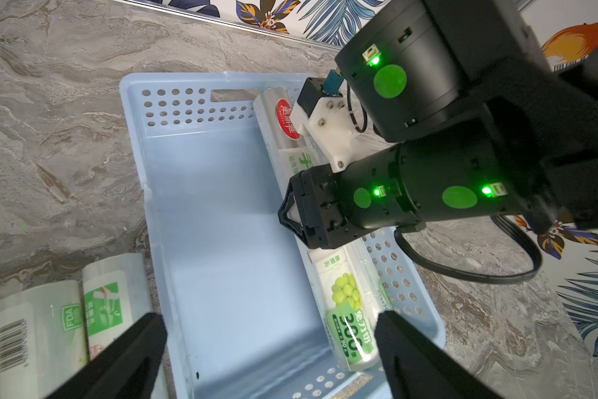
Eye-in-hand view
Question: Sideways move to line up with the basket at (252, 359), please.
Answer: Left 0.021 meters

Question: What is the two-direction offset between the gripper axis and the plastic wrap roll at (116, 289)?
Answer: Left 0.127 meters, down 0.061 meters

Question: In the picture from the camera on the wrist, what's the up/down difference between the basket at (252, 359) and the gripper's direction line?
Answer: Down 0.168 meters

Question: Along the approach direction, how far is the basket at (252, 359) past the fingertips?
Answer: 0.084 meters

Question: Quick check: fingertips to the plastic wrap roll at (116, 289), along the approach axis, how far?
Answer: 0.075 meters

